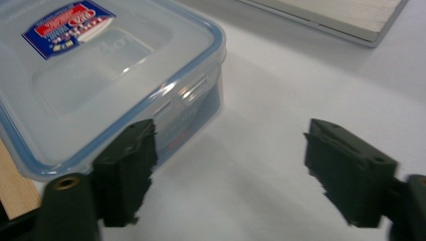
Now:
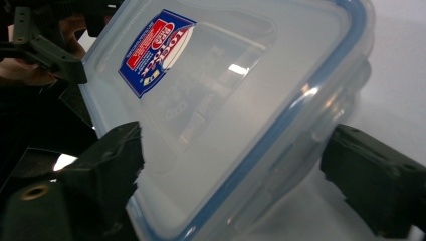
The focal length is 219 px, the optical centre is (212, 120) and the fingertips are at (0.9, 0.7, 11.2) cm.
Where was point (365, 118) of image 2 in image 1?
[225, 117]
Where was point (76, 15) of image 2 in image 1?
out of view
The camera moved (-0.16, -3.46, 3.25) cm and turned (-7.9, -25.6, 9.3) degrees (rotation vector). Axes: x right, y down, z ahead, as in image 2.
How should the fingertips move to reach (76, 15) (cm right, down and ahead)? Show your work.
Same point in image 1: out of view, so can't triangulate
Estimated depth: about 21.8 cm
Right of the camera: about -13.7 cm
Down from the camera: about -10.5 cm
Offset = (right, down, depth) - fingertips = (-13.7, -10.5, 21.8) - (0.9, 0.7, 11.2) = (-14.6, -11.2, 10.6) cm
Is that point where the fingertips would close? no
